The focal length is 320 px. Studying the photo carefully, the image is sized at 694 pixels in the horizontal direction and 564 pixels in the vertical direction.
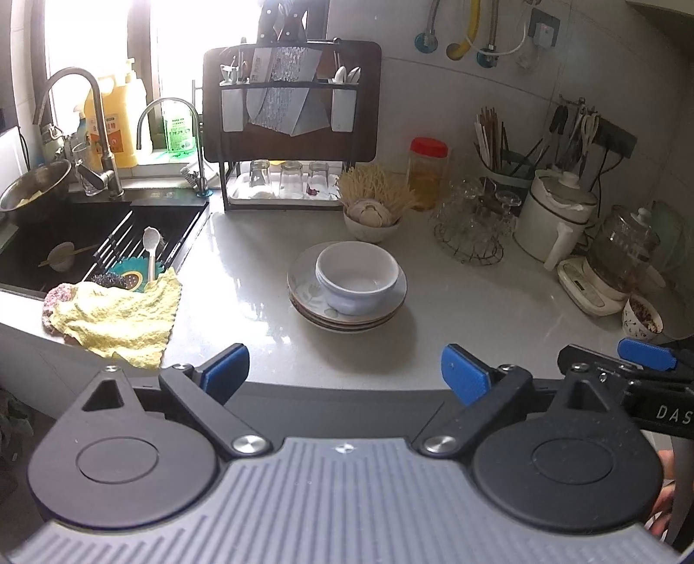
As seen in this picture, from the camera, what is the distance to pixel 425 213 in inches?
30.83

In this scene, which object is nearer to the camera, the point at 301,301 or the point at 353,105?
the point at 301,301

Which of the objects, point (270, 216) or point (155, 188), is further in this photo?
point (155, 188)

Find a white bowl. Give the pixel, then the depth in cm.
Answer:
(356, 275), 54.1 cm

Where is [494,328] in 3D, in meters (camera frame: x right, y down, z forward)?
(0.256, 0.096, 0.519)

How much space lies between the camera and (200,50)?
2.256 feet

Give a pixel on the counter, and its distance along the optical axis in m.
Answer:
(477, 303), 0.561 m

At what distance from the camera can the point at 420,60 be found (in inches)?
24.97

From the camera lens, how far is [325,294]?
18.24 inches

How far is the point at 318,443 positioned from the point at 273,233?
623 millimetres

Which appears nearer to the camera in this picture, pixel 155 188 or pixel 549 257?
pixel 549 257

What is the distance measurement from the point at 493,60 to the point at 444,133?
24.2 centimetres

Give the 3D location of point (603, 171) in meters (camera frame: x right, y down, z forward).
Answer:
(0.845, -0.334, 0.781)

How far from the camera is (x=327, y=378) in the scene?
1.387 ft

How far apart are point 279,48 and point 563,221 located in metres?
0.685

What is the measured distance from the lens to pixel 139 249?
70.3 cm

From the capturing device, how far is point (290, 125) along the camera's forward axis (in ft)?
2.000

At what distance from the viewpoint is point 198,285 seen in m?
0.523

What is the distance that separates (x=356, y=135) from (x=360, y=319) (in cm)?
39.4
